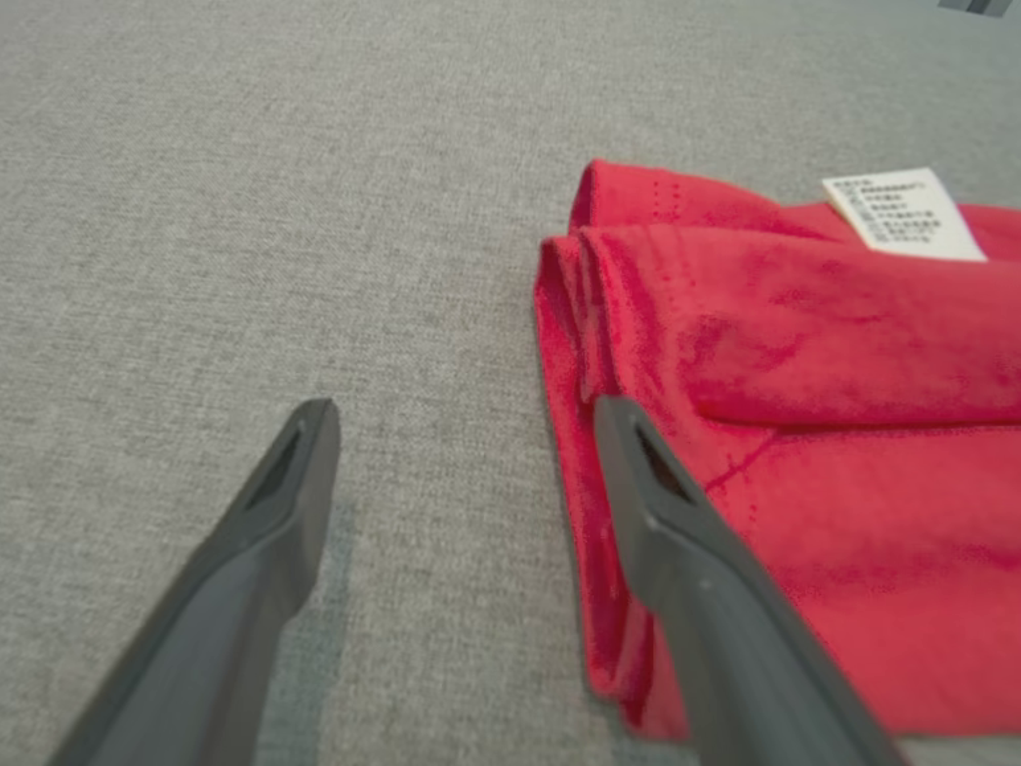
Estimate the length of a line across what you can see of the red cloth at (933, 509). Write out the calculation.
Physical span ≈ 8.6 cm
Opposite edges: (933, 261), (933, 732)
Span in the image = 732 - 261 = 471 px
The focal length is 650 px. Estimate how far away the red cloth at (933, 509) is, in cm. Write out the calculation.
Distance = focal length * physical span / span in the image = 650 * 8.6 / 471 = 11.9 cm
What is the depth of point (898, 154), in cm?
20.0
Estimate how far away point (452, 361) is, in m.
0.139
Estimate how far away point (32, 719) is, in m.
0.097
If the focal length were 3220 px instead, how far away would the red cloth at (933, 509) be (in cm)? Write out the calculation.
Distance = focal length * physical span / span in the image = 3220 * 8.6 / 471 = 58.8 cm
